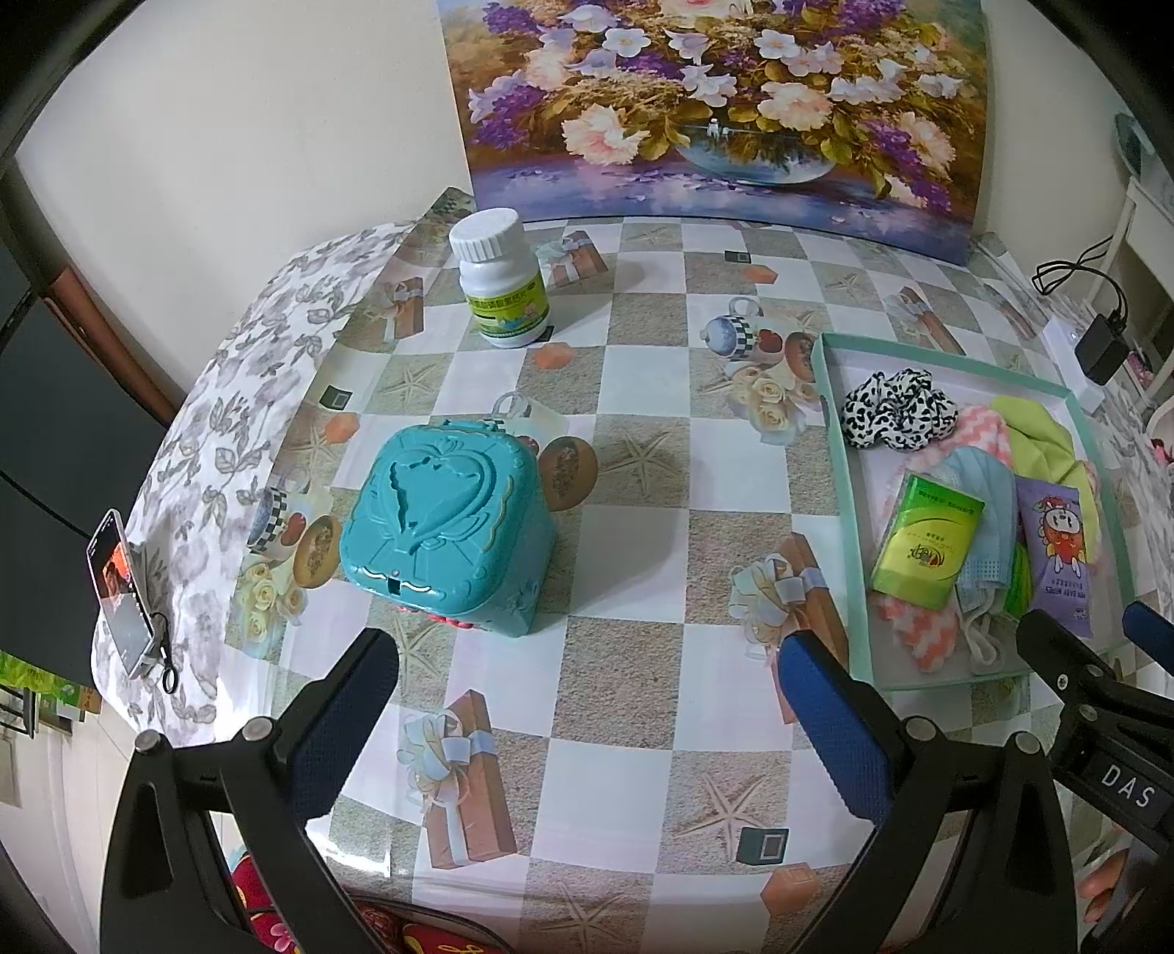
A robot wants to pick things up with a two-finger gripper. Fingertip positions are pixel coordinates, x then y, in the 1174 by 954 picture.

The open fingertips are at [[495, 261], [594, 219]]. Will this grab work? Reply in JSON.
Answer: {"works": false, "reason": "finger_hits_object"}

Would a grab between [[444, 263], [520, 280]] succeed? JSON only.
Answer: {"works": true}

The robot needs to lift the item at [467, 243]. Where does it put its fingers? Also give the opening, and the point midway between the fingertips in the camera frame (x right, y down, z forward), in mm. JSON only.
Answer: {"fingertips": [[446, 277], [544, 244]], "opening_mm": 73, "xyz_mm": [-64, -173, 281]}

